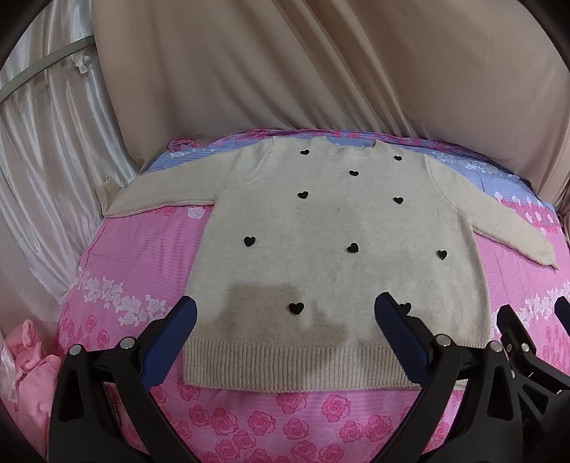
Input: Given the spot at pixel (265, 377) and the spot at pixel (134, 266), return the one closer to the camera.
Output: the spot at pixel (265, 377)
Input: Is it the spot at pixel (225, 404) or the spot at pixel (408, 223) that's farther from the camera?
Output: the spot at pixel (408, 223)
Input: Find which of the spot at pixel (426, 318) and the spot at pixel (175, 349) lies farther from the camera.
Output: the spot at pixel (426, 318)
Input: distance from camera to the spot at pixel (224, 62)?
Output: 38.7 centimeters
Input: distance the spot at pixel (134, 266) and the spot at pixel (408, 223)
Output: 50.1 centimeters
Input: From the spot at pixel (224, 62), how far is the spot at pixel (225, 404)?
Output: 64.3 centimeters
